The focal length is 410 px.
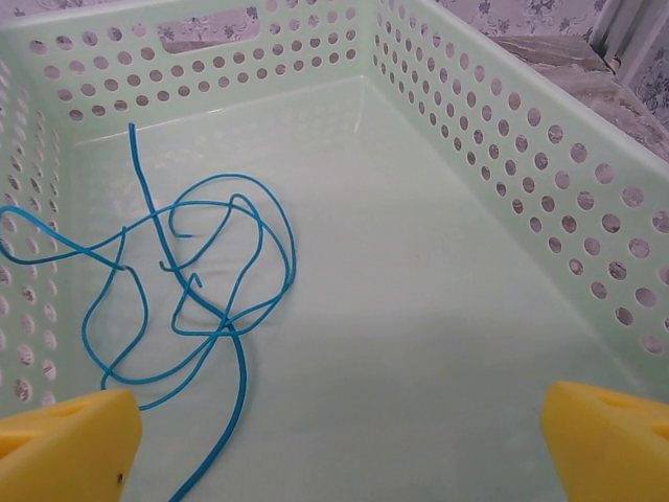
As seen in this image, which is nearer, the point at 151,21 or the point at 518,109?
the point at 518,109

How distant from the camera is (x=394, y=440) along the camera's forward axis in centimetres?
16.8

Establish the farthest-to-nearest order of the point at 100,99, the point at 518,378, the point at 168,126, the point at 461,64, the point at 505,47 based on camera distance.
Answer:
the point at 505,47
the point at 168,126
the point at 100,99
the point at 461,64
the point at 518,378

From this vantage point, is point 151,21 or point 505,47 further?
point 505,47

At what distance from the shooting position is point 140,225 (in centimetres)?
24.2

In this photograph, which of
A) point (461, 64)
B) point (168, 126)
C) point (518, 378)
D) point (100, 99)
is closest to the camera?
point (518, 378)

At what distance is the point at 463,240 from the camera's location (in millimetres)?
231

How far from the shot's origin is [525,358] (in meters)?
0.188

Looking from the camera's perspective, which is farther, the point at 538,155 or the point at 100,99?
the point at 100,99

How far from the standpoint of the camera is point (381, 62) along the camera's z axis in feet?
1.025

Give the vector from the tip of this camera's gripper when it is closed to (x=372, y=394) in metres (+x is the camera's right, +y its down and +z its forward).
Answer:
(0.015, 0.028, 0.087)

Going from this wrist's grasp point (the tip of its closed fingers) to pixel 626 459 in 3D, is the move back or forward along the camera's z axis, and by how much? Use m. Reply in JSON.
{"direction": "back", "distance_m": 0.025}

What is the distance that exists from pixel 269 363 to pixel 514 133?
16.8 cm

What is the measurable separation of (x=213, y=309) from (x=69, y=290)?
0.249 feet

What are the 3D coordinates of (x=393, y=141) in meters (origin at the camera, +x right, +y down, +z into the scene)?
(0.040, -0.077, 0.287)

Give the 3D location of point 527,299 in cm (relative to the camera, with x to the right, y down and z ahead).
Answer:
(9.7, 2.4, 20.6)

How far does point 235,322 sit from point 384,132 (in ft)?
0.568

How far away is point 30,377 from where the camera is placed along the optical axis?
15.3cm

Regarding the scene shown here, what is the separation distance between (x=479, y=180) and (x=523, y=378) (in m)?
0.117

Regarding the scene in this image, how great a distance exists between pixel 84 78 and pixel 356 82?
0.197 metres

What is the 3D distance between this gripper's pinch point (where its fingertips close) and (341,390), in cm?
9.3

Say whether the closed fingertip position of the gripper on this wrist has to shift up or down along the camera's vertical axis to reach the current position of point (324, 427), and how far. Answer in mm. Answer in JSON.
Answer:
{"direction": "down", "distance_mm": 39}

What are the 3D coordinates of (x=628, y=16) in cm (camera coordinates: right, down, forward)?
(28.4, -22.9, 39.3)

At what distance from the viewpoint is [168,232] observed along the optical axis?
9.41 inches

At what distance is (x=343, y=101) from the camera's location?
12.54 inches

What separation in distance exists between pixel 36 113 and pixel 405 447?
0.916 feet

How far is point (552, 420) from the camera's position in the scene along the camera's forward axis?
0.298 feet
